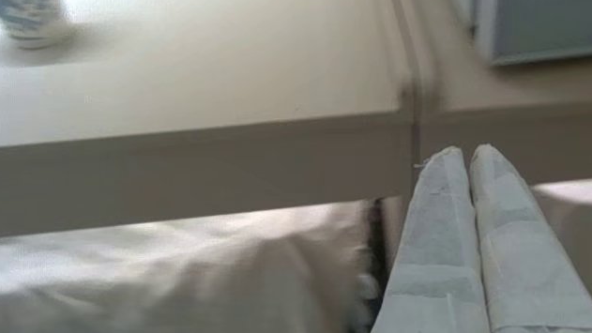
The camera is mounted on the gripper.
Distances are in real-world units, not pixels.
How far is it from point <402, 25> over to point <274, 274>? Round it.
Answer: Just about 38 cm.
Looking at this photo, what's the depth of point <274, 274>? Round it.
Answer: 79 cm, roughly.
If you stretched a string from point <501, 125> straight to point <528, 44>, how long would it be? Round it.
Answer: Roughly 7 cm in a straight line.
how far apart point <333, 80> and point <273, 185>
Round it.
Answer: It's about 11 cm.
